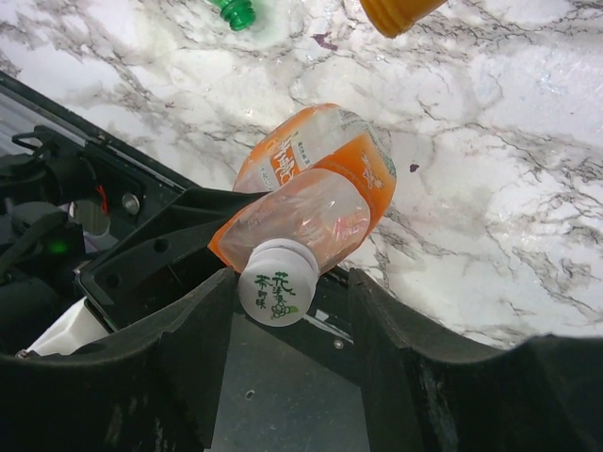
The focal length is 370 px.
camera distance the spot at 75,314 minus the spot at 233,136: -211 millimetres
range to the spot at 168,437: 78 millimetres
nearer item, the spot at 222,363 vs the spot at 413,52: The spot at 222,363
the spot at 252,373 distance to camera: 548 millimetres
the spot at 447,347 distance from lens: 69 millimetres
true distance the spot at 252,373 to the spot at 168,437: 503 millimetres
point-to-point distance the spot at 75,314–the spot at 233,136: 266 millimetres
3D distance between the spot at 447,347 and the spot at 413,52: 318 millimetres
